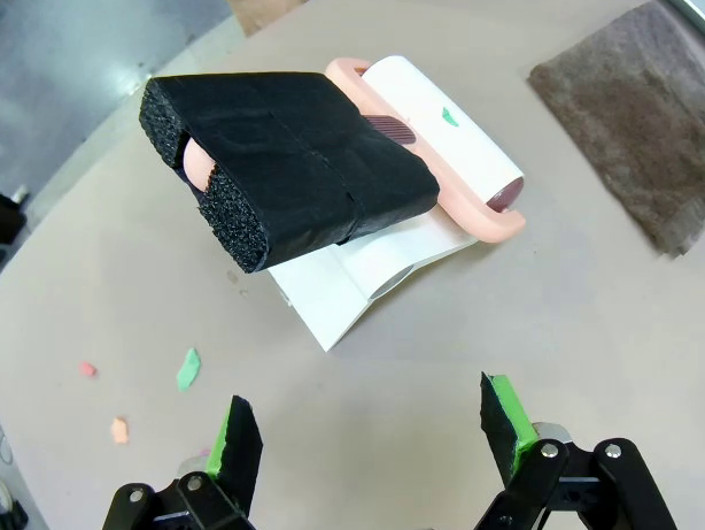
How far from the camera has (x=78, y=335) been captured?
27.9 cm

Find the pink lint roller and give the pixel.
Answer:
(439, 153)

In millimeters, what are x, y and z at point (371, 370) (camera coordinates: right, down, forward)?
(11, 63, 241)

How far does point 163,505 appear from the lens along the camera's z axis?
85 mm

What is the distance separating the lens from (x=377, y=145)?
0.495ft

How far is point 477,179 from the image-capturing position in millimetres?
185

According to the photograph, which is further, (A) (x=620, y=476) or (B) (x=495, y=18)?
(B) (x=495, y=18)

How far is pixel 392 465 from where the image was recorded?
0.751 ft

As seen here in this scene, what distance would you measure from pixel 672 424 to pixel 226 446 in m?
0.272

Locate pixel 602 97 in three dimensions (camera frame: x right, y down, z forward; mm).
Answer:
(173, -121, 238)

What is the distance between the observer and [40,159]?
3.933 feet

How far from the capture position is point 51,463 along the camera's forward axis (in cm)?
26.6

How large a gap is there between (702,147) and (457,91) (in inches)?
7.51

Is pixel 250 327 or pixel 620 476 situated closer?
pixel 620 476

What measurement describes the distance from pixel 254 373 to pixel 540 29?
33.0cm

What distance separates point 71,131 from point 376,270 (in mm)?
1574

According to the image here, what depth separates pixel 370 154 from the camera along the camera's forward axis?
0.145 metres

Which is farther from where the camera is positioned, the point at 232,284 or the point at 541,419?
the point at 232,284
